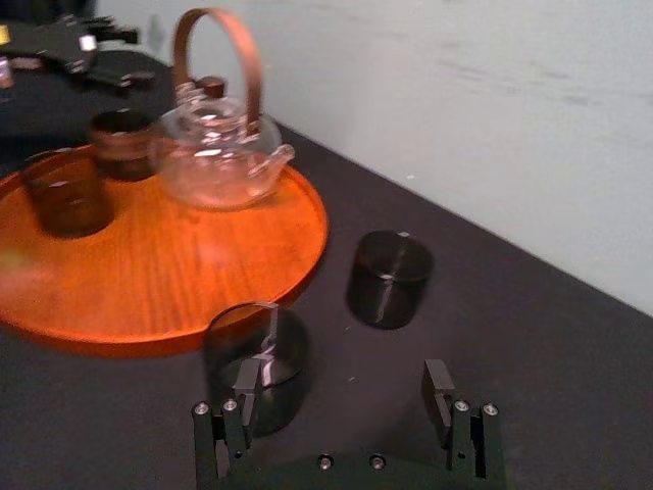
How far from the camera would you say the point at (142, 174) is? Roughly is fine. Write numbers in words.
Four hundred fifty-six millimetres.
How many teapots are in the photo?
There is one teapot.
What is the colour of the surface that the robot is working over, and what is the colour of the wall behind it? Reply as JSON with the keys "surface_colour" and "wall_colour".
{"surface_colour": "black", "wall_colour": "white"}
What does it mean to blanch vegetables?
Boil them briefly, then cool them in ice water.
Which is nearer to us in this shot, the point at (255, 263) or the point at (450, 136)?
The point at (255, 263).
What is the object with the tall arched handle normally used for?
It is normally used for brewing and pouring tea.
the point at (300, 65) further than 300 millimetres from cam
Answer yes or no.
Yes.
